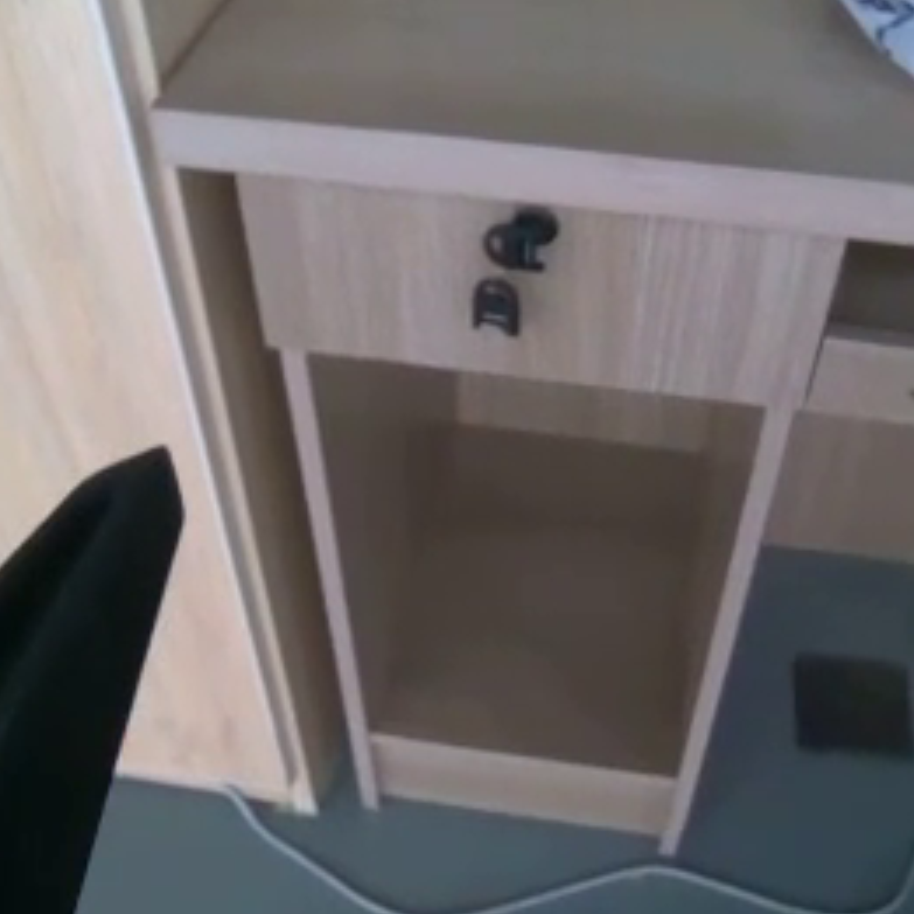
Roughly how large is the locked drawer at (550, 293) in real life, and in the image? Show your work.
Real size ~ 28.3 cm
Edges: (252, 261), (819, 323)
Size in pixels = sqrt((819 - 252)**2 + (323 - 261)**2) = 570 px
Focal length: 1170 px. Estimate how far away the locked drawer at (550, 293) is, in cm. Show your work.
Distance from the camera = focal length * real size / size in pixels = 1170 * 28.3 / 570 = 58.1 cm
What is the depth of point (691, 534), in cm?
107.3
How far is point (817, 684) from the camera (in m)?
1.122
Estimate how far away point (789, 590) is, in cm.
118.9
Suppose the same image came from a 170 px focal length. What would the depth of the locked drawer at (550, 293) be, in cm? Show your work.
Distance from the camera = focal length * real size / size in pixels = 170 * 28.3 / 570 = 8.4 cm
